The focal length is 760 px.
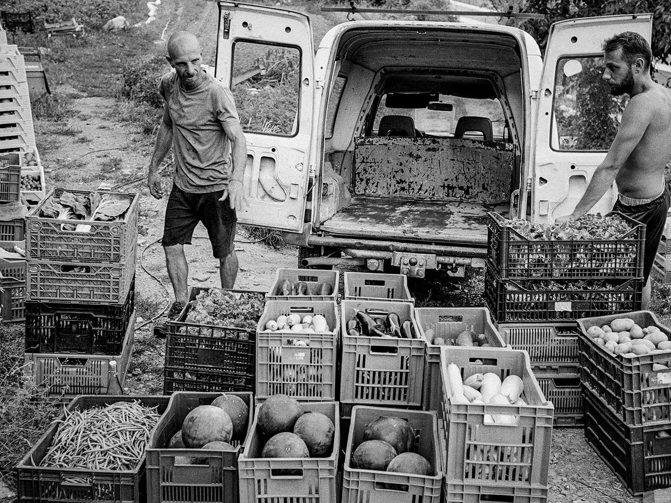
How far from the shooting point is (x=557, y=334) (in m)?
4.83

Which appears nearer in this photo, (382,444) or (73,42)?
(382,444)

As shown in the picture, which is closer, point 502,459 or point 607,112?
point 502,459

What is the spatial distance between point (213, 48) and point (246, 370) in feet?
63.2

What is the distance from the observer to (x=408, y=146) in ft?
27.2

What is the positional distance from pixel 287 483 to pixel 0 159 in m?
4.49

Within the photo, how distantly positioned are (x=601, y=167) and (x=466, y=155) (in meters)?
3.30

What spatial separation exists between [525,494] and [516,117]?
4.99 metres

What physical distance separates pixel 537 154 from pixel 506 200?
7.56 ft

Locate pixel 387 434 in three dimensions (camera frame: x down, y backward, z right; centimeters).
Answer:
(92, -383, 26)

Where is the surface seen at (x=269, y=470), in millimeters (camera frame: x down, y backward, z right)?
(1014, -3555, -304)

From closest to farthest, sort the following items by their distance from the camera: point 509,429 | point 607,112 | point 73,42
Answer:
1. point 509,429
2. point 607,112
3. point 73,42

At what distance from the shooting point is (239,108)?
43.2 ft

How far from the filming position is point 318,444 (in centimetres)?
375

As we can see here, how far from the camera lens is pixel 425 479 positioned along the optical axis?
3528 mm

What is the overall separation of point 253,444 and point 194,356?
1.01 m

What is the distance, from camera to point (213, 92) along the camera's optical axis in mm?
5509

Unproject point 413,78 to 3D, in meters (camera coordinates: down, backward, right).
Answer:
(-1.90, -8.37, 0.85)

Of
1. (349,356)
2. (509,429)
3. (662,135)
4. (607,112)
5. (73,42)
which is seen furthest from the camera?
(73,42)

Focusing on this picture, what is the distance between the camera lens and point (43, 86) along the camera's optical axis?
1397 centimetres

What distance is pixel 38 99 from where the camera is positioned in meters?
14.0

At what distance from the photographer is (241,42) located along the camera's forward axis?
593 centimetres

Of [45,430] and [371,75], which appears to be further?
[371,75]
